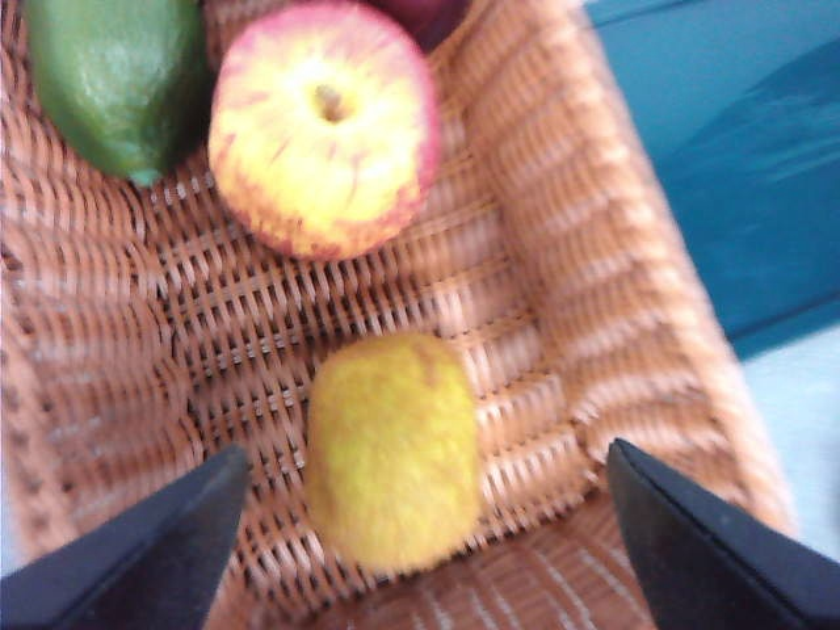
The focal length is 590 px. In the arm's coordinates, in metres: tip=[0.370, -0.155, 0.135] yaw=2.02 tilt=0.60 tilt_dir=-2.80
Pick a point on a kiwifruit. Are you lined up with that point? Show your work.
Kiwifruit: at (391, 445)
Going straight down, the gripper lands at: (422, 459)
Error right in the picture ~ -0.009 m
Error up in the picture ~ 0.004 m
Picture right, in the arm's axes = (cos(yaw), sin(yaw)) = (cos(2.02), sin(2.02)) = (-0.434, 0.901)
Picture up, in the arm's axes = (-sin(yaw), cos(yaw)) = (-0.901, -0.434)
Move = error right * picture right + error up * picture up = -0.009 * (-0.434, 0.901) + 0.004 * (-0.901, -0.434) = (0.000, -0.010) m
Target = tip + move = (0.370, -0.155) + (0.000, -0.010) = (0.370, -0.165) m
Length of the move = sqrt(0.000**2 + (-0.010)**2) = 0.010 m
Lined up (within 0.02 m)? 0.010 < 0.02, so yes
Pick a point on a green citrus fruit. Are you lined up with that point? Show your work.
Green citrus fruit: at (113, 80)
Going straight down, the gripper lands at: (422, 459)
Error right in the picture ~ -0.092 m
Error up in the picture ~ 0.112 m
Picture right, in the arm's axes = (cos(yaw), sin(yaw)) = (cos(2.02), sin(2.02)) = (-0.434, 0.901)
Picture up, in the arm's axes = (-sin(yaw), cos(yaw)) = (-0.901, -0.434)
Move = error right * picture right + error up * picture up = -0.092 * (-0.434, 0.901) + 0.112 * (-0.901, -0.434) = (-0.061, -0.132) m
Target = tip + move = (0.370, -0.155) + (-0.061, -0.132) = (0.309, -0.287) m
Length of the move = sqrt((-0.061)**2 + (-0.132)**2) = 0.145 m
Lined up (within 0.02 m)? 0.145 >= 0.02, so no
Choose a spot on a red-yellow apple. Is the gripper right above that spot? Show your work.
Red-yellow apple: at (326, 124)
Going straight down, the gripper lands at: (422, 459)
Error right in the picture ~ -0.027 m
Error up in the picture ~ 0.091 m
Picture right, in the arm's axes = (cos(yaw), sin(yaw)) = (cos(2.02), sin(2.02)) = (-0.434, 0.901)
Picture up, in the arm's axes = (-sin(yaw), cos(yaw)) = (-0.901, -0.434)
Move = error right * picture right + error up * picture up = -0.027 * (-0.434, 0.901) + 0.091 * (-0.901, -0.434) = (-0.070, -0.064) m
Target = tip + move = (0.370, -0.155) + (-0.070, -0.064) = (0.300, -0.219) m
Length of the move = sqrt((-0.070)**2 + (-0.064)**2) = 0.095 m
Lined up (within 0.02 m)? 0.095 >= 0.02, so no
